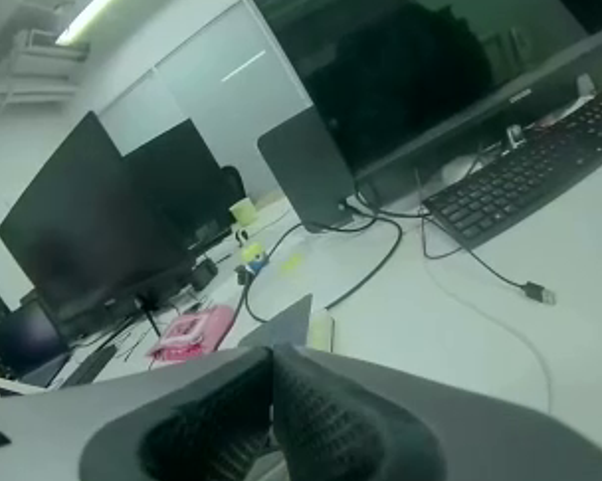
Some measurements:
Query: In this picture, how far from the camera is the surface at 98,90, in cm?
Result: 314.4 cm
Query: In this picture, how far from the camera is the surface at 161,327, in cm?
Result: 68.2 cm
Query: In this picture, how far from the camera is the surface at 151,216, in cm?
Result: 55.0 cm
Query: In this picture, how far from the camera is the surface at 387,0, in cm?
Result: 36.4 cm
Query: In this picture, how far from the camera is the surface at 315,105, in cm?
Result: 43.1 cm
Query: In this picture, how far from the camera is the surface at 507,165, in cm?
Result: 41.8 cm
